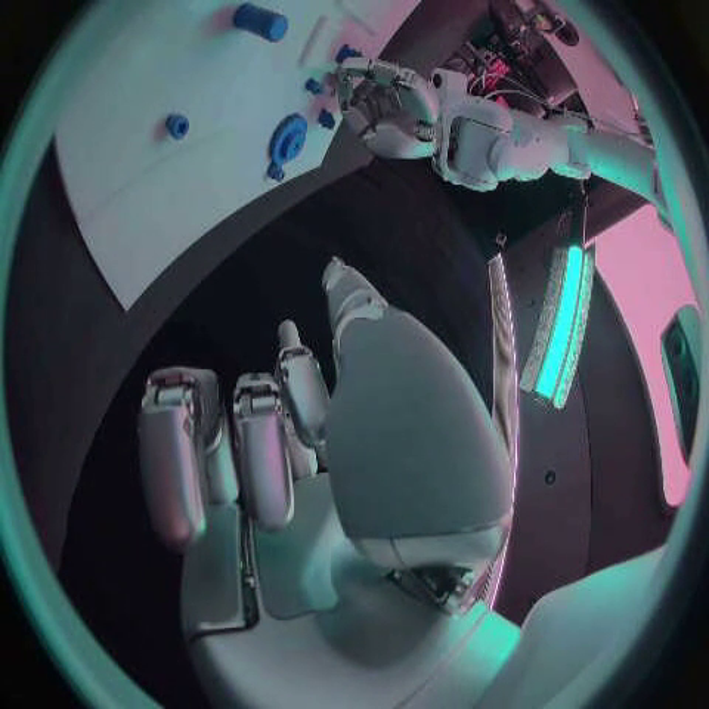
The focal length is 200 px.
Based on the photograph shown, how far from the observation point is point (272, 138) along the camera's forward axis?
0.586 ft

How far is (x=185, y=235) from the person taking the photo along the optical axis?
0.166 metres

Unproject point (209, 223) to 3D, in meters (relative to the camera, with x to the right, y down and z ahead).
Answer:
(-0.174, -0.131, 0.192)

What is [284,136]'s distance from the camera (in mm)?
180

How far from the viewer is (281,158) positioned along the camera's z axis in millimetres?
207

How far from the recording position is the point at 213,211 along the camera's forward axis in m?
0.186

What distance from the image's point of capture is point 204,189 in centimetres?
14.8

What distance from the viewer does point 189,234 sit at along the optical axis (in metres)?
0.171

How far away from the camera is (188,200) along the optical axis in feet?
0.450

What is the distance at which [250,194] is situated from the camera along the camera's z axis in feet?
0.748
